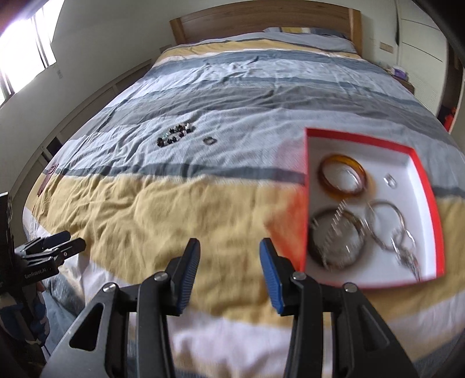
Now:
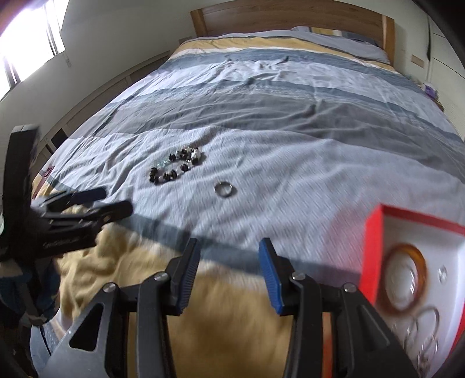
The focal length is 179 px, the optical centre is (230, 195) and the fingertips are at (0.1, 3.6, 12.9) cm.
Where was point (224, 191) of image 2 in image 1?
[208, 141]
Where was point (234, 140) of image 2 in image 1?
[213, 116]
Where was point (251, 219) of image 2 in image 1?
[227, 152]
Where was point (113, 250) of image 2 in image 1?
[131, 190]
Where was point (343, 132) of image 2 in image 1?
[291, 103]
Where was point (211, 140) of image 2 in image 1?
[198, 118]
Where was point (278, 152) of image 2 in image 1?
[244, 119]
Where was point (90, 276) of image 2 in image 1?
[112, 211]
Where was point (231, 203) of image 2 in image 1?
[214, 146]
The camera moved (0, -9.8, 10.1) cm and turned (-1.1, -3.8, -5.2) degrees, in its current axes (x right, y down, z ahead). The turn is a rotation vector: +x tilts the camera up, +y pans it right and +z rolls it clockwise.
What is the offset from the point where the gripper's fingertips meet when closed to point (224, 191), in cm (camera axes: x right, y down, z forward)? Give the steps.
Match in image 1: (208, 141)
Lens distortion: small
Without the rotation = (208, 141) rotated by (1.1, 3.8, 5.2) degrees = (225, 136)
Shift in y = 136 - 191 = -55 px
Pixels from centre = 136 - 195 = -59 px
Depth = (focal length * move down - pixels from centre * move ahead) / shift = (179 * (-9.8) - (-59) * 10.1) / (-55) = (-1754.2 - (-595.9)) / (-55) = -1158.3 / (-55) = 21.1 cm
Right of the camera = (x - centre x) * depth / focal length = (224 - 230) * 21.1 / 179 = -0.7 cm
Down from the camera = (y - centre y) * depth / focal length = (191 - 195) * 21.1 / 179 = -0.5 cm
From the fingertips = (right, down, depth) - fingertips = (-0.7, -0.5, 21.1) - (0.1, 3.6, 12.9) = (-0.8, -4.1, 8.2) cm
If I closed now, would that point be between the fingertips? no
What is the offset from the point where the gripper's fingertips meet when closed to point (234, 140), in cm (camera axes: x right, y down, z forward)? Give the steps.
Match in image 1: (213, 116)
Lens distortion: too large to triangulate
Depth by eye ~ 25.8 cm
Right of the camera ~ 0.6 cm
Down from the camera ~ -8.2 cm
From the fingertips = (right, down, depth) - fingertips = (0.6, -8.2, 25.8) - (0.1, 3.6, 12.9) = (0.5, -11.8, 12.9) cm
If I closed now, would that point be between the fingertips? no
